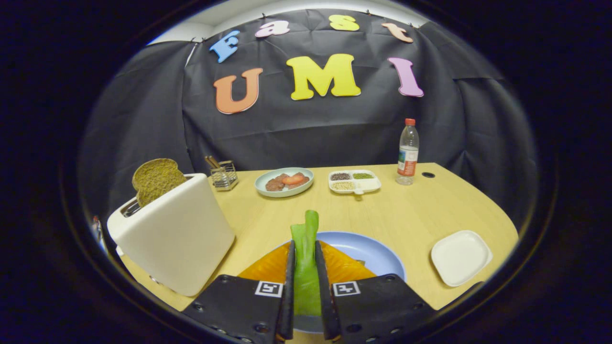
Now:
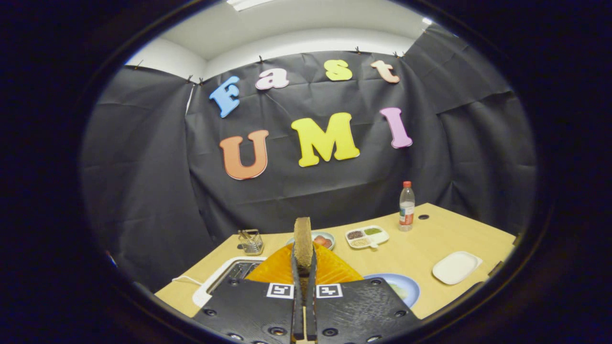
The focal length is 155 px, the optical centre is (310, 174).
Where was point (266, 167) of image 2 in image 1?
[256, 100]
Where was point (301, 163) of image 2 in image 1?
[293, 96]
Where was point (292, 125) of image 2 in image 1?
[288, 62]
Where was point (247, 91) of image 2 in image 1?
[246, 39]
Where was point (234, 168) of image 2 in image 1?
[225, 104]
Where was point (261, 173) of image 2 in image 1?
[251, 106]
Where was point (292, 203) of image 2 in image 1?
[280, 139]
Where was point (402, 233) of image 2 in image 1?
[399, 186]
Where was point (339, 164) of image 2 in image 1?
[336, 100]
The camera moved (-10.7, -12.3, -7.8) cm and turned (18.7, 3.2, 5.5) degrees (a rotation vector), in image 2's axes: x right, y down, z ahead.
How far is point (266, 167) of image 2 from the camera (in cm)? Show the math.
In image 1: (256, 100)
Lens distortion: too large to triangulate
Depth by eye ≈ 86.9 cm
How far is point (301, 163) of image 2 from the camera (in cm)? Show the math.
In image 1: (293, 96)
Lens distortion: too large to triangulate
Depth by eye ≈ 87.0 cm
